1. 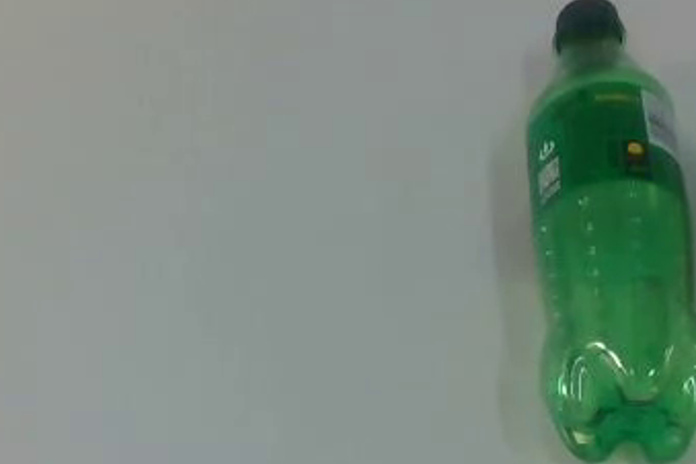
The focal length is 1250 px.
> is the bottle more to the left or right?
right
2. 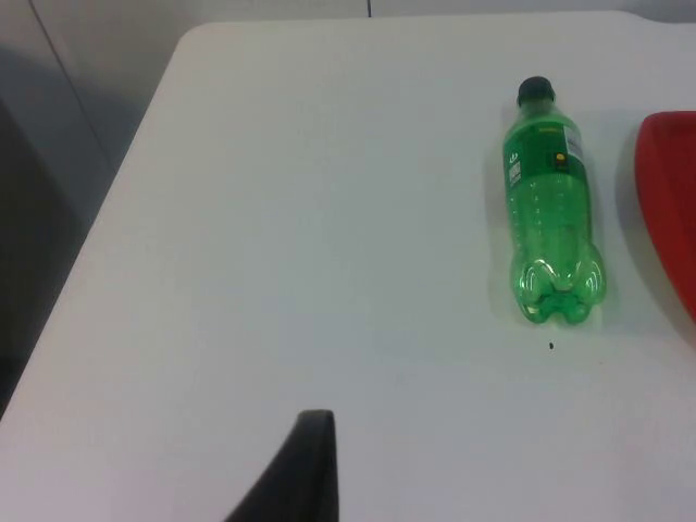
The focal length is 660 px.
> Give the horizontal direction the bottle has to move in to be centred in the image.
left
